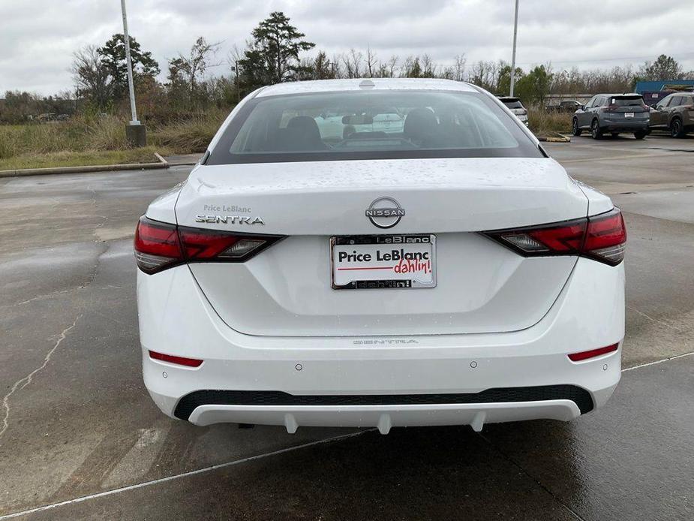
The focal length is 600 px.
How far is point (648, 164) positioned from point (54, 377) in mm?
15200

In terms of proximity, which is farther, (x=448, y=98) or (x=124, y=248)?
(x=124, y=248)

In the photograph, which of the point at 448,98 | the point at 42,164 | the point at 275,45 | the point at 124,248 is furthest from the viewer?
the point at 275,45

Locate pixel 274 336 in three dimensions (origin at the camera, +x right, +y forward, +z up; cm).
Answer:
(-25, 210, -27)

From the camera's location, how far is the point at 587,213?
2.09 meters

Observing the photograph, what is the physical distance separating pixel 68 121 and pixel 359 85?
82.4ft

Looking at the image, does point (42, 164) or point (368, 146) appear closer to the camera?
point (368, 146)

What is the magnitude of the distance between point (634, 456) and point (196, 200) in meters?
2.16

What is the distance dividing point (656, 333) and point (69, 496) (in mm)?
3674

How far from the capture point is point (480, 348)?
203 cm

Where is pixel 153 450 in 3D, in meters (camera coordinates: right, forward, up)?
(-0.90, 2.80, -0.88)

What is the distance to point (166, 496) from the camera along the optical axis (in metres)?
2.45

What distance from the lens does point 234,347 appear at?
6.82 ft

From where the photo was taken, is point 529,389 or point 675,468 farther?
point 675,468

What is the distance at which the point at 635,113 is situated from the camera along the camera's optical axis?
971 inches

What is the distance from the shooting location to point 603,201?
2176 millimetres

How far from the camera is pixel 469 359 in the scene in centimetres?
203

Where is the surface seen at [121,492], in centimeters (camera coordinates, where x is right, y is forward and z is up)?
(-93, 248, -96)

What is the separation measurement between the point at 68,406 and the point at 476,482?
2.17 metres

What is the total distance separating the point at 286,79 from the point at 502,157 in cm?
4747

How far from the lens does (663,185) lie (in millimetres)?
11305

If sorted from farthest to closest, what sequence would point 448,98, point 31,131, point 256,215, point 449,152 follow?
1. point 31,131
2. point 448,98
3. point 449,152
4. point 256,215

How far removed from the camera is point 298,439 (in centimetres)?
288
